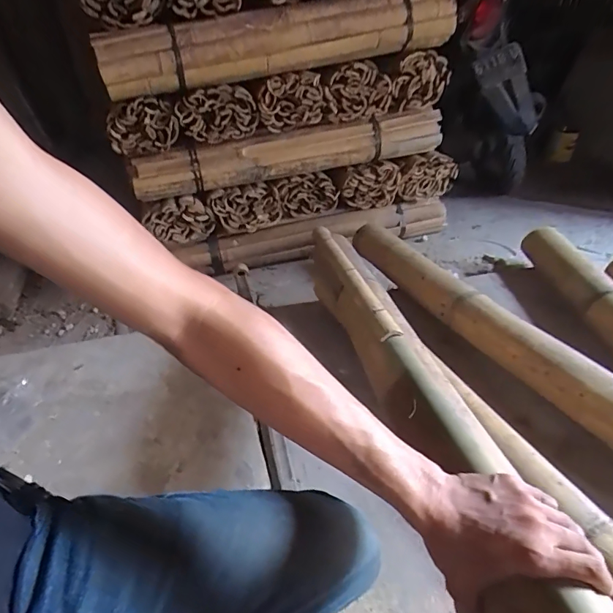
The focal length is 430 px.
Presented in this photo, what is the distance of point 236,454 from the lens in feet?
2.58

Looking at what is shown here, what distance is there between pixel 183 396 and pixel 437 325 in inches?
24.60

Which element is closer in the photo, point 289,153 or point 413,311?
point 413,311

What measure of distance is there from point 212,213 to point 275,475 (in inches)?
34.14

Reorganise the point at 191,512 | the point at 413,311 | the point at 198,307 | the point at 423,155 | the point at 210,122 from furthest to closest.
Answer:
the point at 423,155 > the point at 210,122 > the point at 413,311 > the point at 191,512 > the point at 198,307

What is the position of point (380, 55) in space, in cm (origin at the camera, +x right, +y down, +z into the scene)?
(23.3, -79.8, 138.3)

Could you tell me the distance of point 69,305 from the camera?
1.40m

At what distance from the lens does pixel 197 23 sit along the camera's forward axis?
1154 mm

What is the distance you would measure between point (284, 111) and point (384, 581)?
3.951ft

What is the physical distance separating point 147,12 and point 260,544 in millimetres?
1269

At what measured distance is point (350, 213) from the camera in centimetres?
142.2

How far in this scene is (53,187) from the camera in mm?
272

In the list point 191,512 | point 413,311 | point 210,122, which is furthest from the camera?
point 210,122

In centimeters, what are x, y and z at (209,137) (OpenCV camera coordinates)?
(-28.8, -49.6, 125.6)

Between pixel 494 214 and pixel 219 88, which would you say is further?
pixel 494 214

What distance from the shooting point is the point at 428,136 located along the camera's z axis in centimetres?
141.8

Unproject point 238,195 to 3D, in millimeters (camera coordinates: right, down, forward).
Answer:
(-218, -351, 1355)

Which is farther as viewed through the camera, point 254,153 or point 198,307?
point 254,153

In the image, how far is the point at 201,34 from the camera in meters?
1.17

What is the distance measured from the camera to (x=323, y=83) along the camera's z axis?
127.7 cm

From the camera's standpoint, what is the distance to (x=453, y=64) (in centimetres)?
162.3

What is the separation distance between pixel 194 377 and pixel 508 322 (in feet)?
2.31

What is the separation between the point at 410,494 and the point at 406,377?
22.7 centimetres
